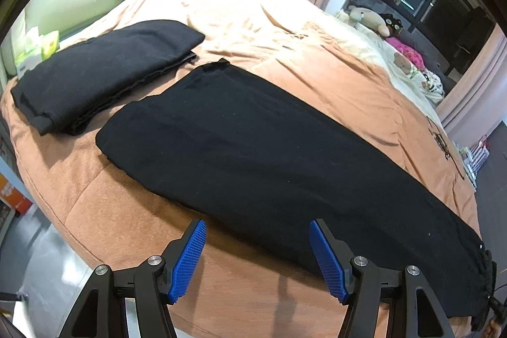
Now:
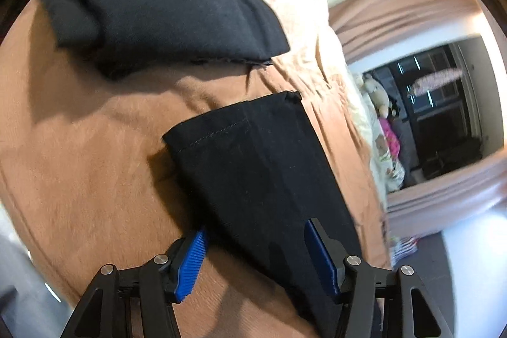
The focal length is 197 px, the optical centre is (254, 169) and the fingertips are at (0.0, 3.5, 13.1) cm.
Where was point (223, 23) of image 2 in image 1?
[123, 65]
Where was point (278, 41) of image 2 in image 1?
[187, 38]
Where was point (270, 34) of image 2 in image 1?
[175, 39]
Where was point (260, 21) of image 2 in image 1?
[163, 37]
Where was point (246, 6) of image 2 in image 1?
[149, 35]
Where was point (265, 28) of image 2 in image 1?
[168, 39]
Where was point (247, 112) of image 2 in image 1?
[150, 101]
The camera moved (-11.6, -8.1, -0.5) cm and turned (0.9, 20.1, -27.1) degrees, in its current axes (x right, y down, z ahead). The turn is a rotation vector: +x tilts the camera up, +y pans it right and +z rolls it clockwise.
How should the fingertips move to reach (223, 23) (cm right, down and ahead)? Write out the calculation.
In image 1: (123, 65)
Lens distortion: too large to triangulate
Depth ~ 13.6 cm
Right of the camera ~ -2.8 cm
Down from the camera ~ -12.7 cm
Offset = (right, down, depth) - fingertips = (-2.8, -12.7, 13.6) - (0.0, 3.5, 13.1) = (-2.8, -16.2, 0.5) cm
Between the fingers? no
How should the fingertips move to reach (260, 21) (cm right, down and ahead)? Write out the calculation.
In image 1: (163, 37)
Lens distortion: too large to triangulate
Depth ~ 20.3 cm
Right of the camera ~ 0.8 cm
Down from the camera ~ -19.2 cm
Offset = (right, down, depth) - fingertips = (0.8, -19.2, 20.3) - (0.0, 3.5, 13.1) = (0.8, -22.7, 7.2) cm
Between the fingers? no
